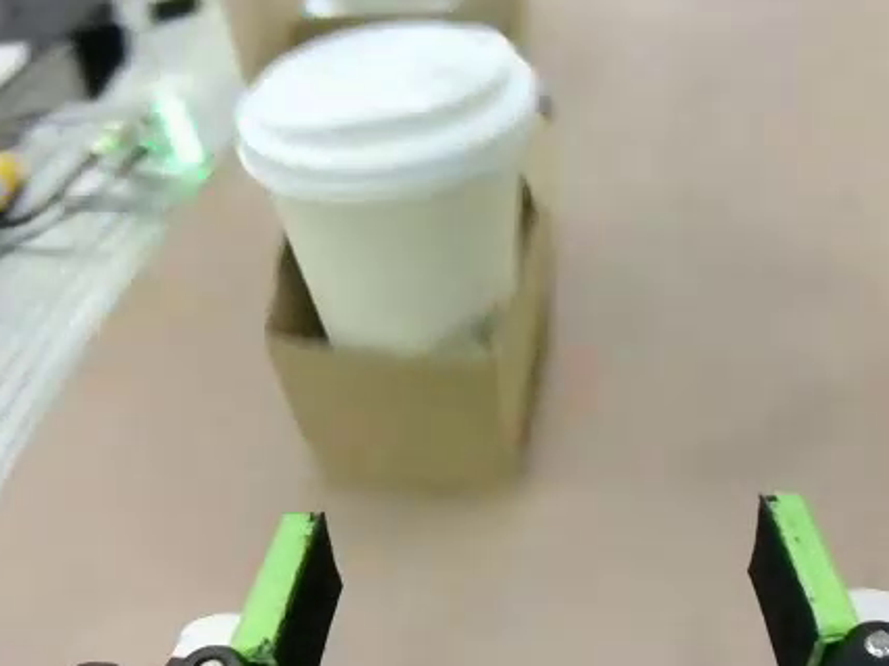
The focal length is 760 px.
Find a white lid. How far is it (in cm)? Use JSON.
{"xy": [388, 109], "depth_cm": 19.5}
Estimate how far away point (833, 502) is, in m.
0.291
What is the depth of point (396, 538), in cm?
30.0
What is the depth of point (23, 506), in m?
0.320
